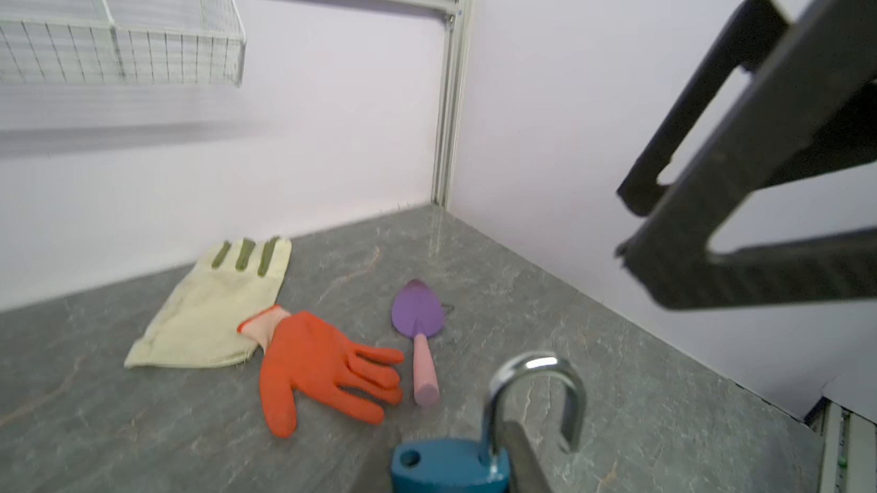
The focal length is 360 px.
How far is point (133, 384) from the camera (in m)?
0.366
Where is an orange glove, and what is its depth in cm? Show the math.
Pixel: (314, 360)
Endpoints: (260, 374), (403, 353)
Size in the image = √((403 - 260)² + (374 - 353)²) = 145 px
True size ≈ 15.0 cm
Depth = focal length × true size / size in the image = 360 × 15.0 / 145 = 37.2 cm
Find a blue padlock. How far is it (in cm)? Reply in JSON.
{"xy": [451, 474], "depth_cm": 7.2}
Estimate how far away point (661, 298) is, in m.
0.072
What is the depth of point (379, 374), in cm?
37.6
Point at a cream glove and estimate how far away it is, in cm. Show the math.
Pixel: (230, 287)
Endpoints: (179, 367), (275, 237)
Size in the image = √((275 - 179)² + (367 - 237)²) = 162 px
True size ≈ 22.9 cm
Depth = focal length × true size / size in the image = 360 × 22.9 / 162 = 50.9 cm
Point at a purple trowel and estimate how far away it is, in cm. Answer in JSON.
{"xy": [420, 316], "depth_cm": 48.7}
